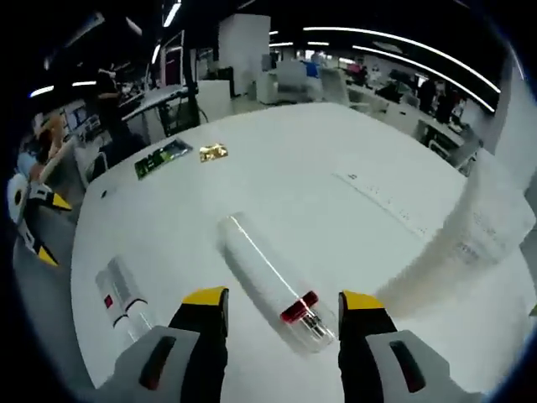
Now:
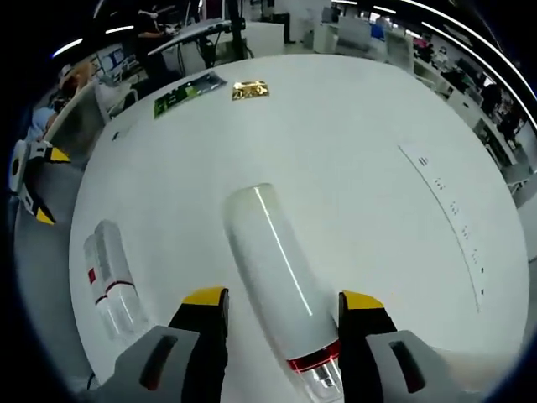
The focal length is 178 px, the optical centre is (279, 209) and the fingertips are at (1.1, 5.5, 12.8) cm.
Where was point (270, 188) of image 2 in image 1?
[243, 215]
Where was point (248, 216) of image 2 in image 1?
[234, 236]
